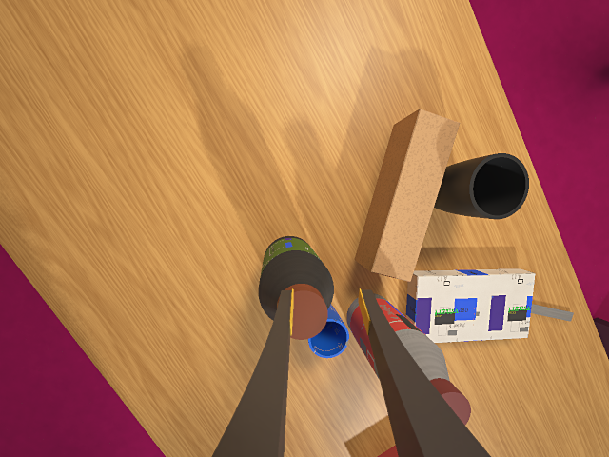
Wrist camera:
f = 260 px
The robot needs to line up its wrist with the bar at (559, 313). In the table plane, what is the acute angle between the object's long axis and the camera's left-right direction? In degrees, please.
14°
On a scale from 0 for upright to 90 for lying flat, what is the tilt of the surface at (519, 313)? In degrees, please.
90°
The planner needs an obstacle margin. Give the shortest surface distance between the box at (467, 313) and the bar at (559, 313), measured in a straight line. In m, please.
0.005 m
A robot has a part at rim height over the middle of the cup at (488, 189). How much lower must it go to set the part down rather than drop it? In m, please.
0.075 m
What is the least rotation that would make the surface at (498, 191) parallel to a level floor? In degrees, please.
88°
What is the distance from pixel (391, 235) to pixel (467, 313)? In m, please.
0.147 m
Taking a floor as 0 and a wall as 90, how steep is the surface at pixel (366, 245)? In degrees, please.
90°
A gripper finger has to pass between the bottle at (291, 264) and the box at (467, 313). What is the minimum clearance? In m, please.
0.109 m
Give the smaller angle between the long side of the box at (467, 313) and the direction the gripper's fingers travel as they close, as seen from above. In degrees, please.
1°
